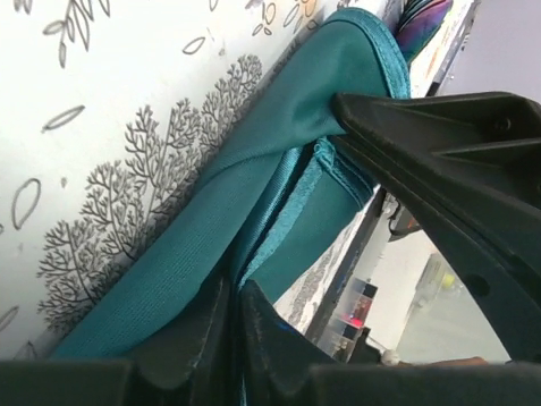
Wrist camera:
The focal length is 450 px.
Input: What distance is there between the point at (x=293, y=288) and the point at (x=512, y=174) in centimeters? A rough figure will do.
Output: about 15 cm
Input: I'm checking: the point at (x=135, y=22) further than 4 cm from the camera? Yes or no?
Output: yes
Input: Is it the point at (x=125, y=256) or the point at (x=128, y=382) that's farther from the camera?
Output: the point at (x=125, y=256)
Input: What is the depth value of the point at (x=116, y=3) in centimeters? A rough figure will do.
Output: about 7 cm
